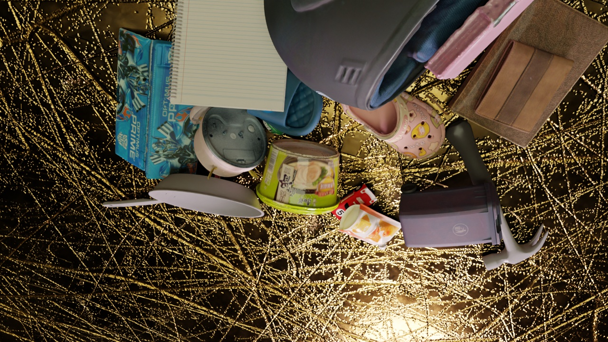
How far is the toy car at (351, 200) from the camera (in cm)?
81.7
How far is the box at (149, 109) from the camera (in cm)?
75.0
